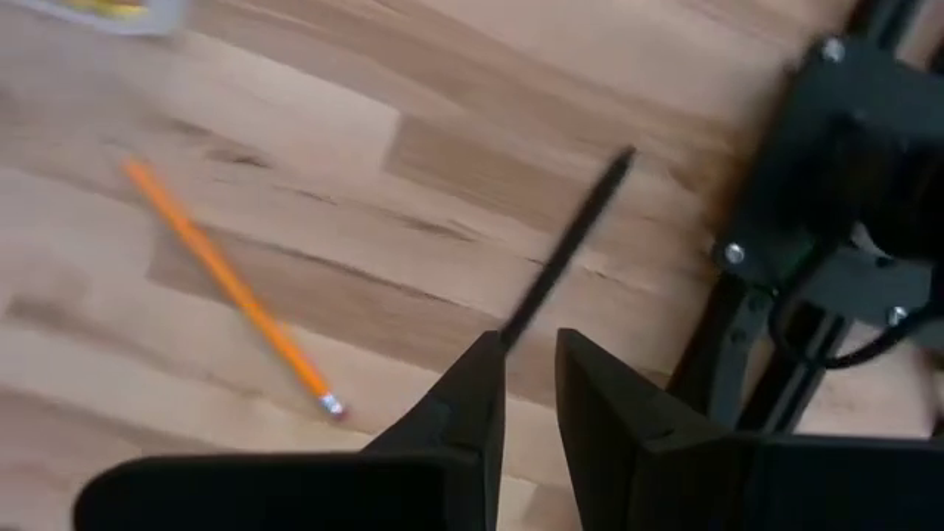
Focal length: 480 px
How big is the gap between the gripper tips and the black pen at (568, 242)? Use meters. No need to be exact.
I estimate 0.17 m.
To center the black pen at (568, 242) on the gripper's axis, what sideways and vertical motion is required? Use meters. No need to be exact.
Move 0.04 m right and 0.03 m down.
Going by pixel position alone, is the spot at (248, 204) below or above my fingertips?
In the 2D image, the spot at (248, 204) is above the fingertips.
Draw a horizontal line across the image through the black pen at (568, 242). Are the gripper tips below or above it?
In the image, the gripper tips are below the black pen at (568, 242).
